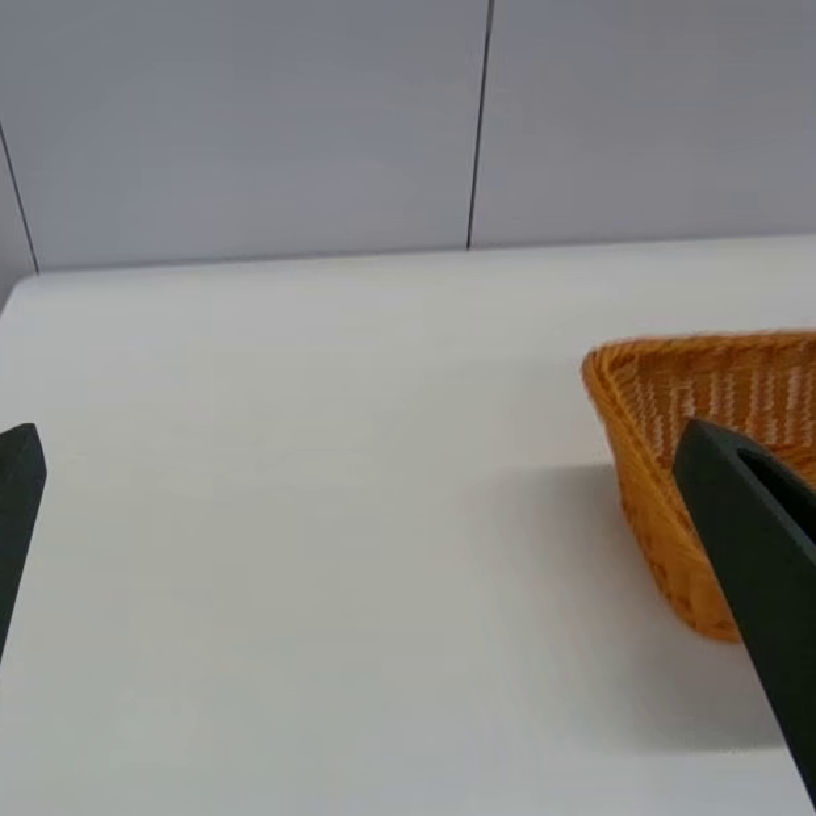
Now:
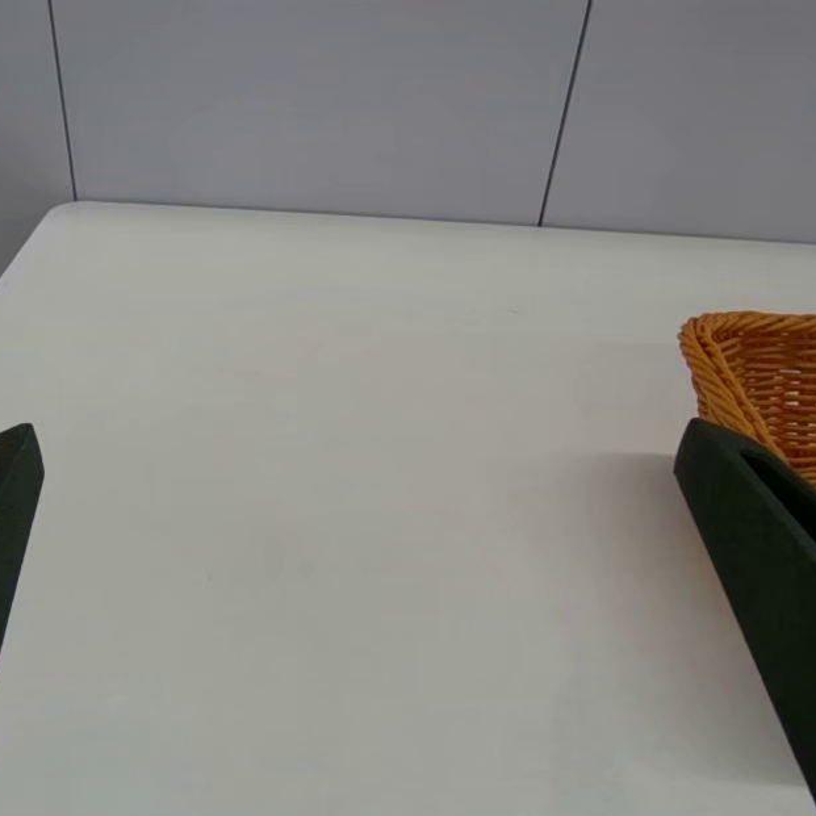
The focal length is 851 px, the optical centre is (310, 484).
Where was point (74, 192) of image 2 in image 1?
[35, 263]
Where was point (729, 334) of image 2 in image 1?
[625, 361]
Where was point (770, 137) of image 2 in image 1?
[666, 146]
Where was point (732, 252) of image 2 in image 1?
[645, 254]
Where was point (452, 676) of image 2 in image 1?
[410, 691]
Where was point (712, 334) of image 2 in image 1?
[609, 365]
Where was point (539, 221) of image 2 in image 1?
[467, 243]
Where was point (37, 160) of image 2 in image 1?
out of view
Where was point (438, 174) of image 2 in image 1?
[367, 212]
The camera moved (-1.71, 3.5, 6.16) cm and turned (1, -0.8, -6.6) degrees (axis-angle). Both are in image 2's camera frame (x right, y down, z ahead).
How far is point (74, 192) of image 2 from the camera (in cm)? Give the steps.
Same point in image 1: (35, 263)
Lens distortion: small
Without the rotation = (35, 263) rotated by (-1, 0.8, 6.6) degrees = (75, 251)
Shift in y = 251 - 192 = 59 px
Pixels from centre = 251 - 484 = -233 px
Depth = (focal length * move down - pixels from centre * move ahead) / shift = (851 * 3.5 - (-233) * 6.16) / 59 = (2978.5 - (-1435.28)) / 59 = 4413.78 / 59 = 74.8 cm
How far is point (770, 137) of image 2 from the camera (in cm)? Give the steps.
Same point in image 1: (666, 146)
Lens distortion: small
Without the rotation = (666, 146) rotated by (-1, 0.8, 6.6) degrees = (713, 205)
Shift in y = 205 - 137 = 68 px
Pixels from centre = 205 - 484 = -279 px
Depth = (focal length * move down - pixels from centre * move ahead) / shift = (851 * 3.5 - (-279) * 6.16) / 68 = (2978.5 - (-1718.64)) / 68 = 4697.14 / 68 = 69.1 cm
